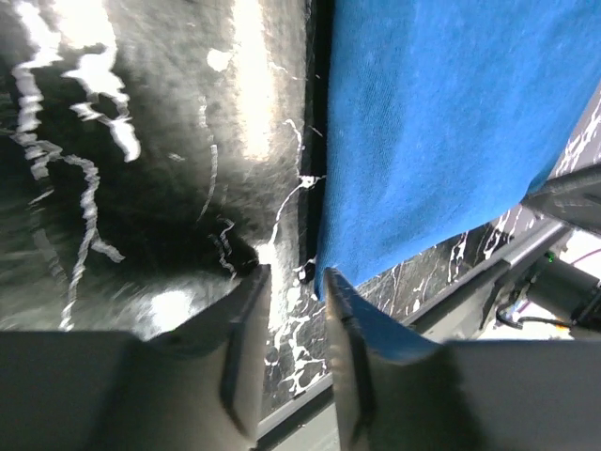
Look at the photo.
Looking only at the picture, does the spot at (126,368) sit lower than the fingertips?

Yes.

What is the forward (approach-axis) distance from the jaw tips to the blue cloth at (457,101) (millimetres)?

70 millimeters in the pointing direction.

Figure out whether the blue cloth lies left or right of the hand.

Pretty sure it's right.

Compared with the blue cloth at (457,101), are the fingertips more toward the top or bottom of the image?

The fingertips are closer to the bottom edge than the blue cloth at (457,101).

